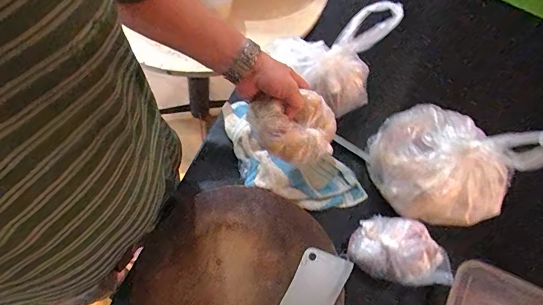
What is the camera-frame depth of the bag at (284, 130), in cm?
61.9
